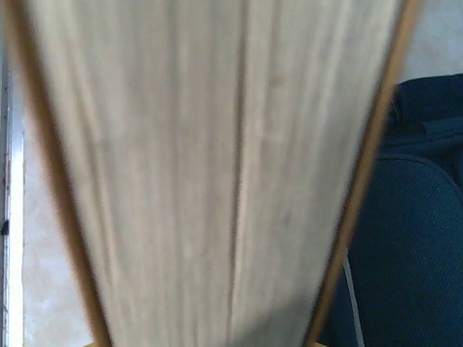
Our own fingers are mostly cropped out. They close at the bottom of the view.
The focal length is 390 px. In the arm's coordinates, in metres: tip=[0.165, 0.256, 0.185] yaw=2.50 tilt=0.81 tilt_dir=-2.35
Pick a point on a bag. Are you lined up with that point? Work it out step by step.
Bag: at (415, 311)
Where the gripper would land if it went straight down: (152, 334)
Gap right in the picture: about 0.153 m
Gap up in the picture: about 0.012 m
Picture right, in the arm's axes = (cos(yaw), sin(yaw)) = (cos(2.50), sin(2.50)) = (-0.801, 0.598)
Picture up, in the arm's axes = (-sin(yaw), cos(yaw)) = (-0.598, -0.801)
Move = gap right * picture right + gap up * picture up = 0.153 * (-0.801, 0.598) + 0.012 * (-0.598, -0.801) = (-0.130, 0.082) m
Target = tip + move = (0.165, 0.256) + (-0.130, 0.082) = (0.035, 0.338) m
Distance to move = sqrt((-0.130)^2 + 0.082^2) = 0.154 m
Lined up (within 0.02 m)? 0.154 >= 0.02, so no
